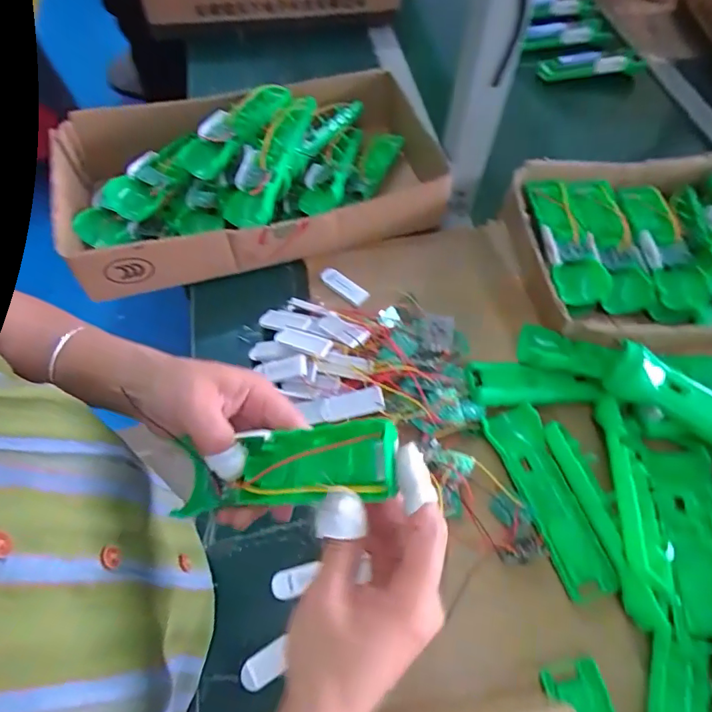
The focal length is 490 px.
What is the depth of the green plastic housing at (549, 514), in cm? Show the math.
Opposite edges: (510, 408), (600, 592)
Physical size ~ 17.4 cm
Size in pixels = sqrt((600 - 510)**2 + (592 - 408)**2) = 205 px
Depth = focal length * physical size / size in pixels = 490 * 17.4 / 205 = 41.6 cm
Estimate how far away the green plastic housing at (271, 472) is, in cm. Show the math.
Opposite edges: (193, 474), (395, 458)
Physical size ~ 11.7 cm
Size in pixels = sqrt((395 - 193)**2 + (474 - 458)**2) = 203 px
Depth = focal length * physical size / size in pixels = 490 * 11.7 / 203 = 28.2 cm
